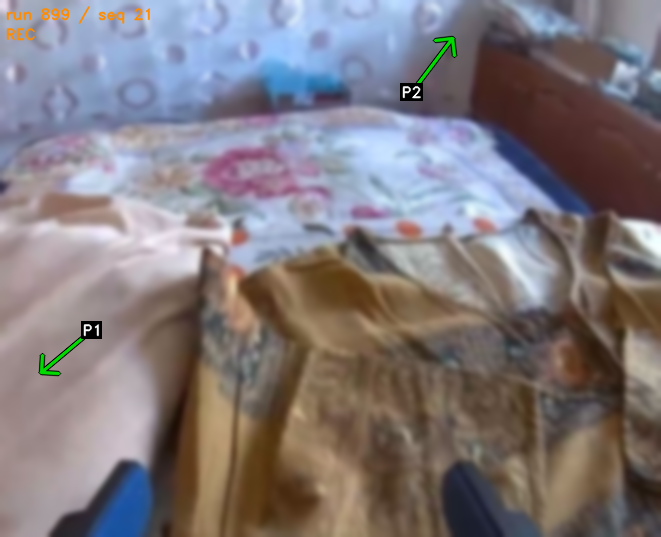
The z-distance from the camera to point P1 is 150 mm.
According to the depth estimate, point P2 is 1889 mm from the camera.
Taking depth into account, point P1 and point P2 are 2155 mm apart.
